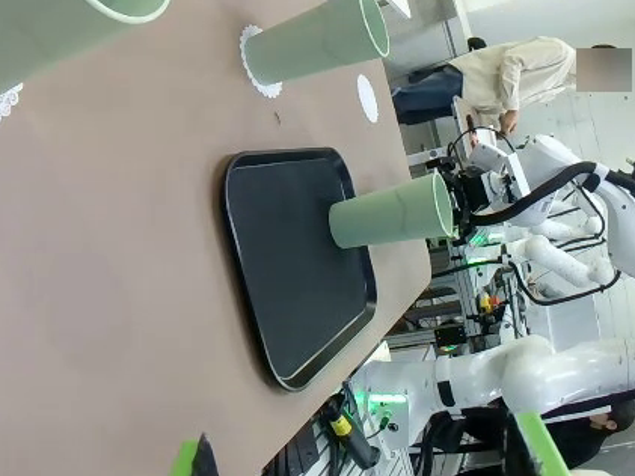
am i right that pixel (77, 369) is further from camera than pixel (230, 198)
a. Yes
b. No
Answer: b. No
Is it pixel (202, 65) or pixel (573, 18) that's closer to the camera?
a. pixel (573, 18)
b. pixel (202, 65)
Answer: b. pixel (202, 65)
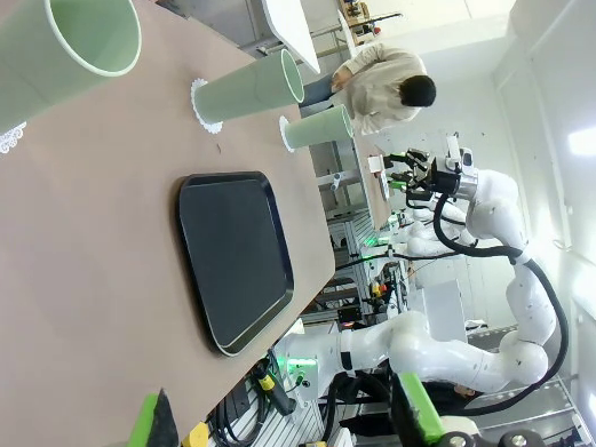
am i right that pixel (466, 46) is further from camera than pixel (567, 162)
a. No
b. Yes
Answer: b. Yes
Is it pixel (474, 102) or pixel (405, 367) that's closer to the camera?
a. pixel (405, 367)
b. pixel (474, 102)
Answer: a. pixel (405, 367)
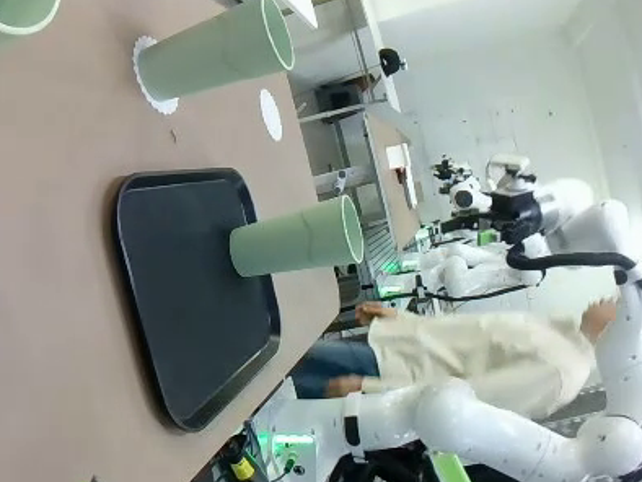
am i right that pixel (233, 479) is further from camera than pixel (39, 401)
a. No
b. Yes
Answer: b. Yes
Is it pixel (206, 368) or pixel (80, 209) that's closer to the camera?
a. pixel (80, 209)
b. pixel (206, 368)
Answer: a. pixel (80, 209)
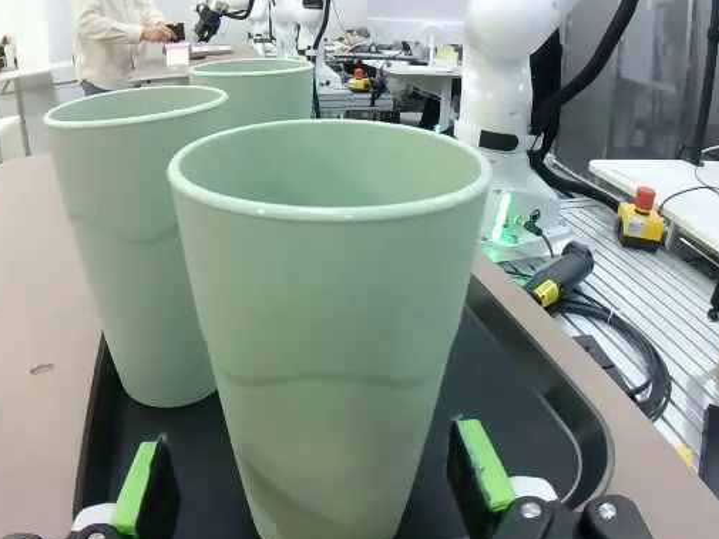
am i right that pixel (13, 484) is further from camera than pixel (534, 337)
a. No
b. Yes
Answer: a. No
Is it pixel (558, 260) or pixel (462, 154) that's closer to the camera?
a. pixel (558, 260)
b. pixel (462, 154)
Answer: b. pixel (462, 154)
